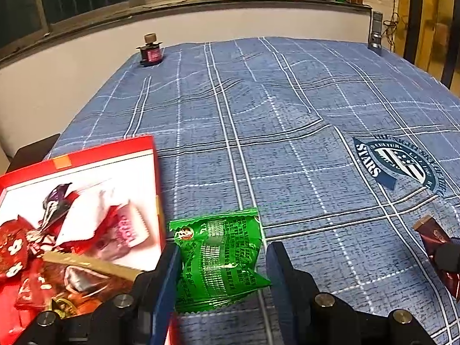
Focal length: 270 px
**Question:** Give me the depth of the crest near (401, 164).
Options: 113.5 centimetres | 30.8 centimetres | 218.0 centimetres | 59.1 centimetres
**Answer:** 30.8 centimetres

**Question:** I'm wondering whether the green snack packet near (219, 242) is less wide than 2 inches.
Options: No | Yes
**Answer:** Yes

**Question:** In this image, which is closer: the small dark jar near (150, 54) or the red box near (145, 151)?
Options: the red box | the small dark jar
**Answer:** the red box

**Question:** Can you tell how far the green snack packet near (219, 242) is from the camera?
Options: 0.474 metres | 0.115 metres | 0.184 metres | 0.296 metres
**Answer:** 0.115 metres

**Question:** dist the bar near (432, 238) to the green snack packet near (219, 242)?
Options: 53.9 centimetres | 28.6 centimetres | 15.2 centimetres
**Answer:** 15.2 centimetres

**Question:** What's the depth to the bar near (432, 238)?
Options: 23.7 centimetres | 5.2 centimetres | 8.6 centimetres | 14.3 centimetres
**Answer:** 14.3 centimetres

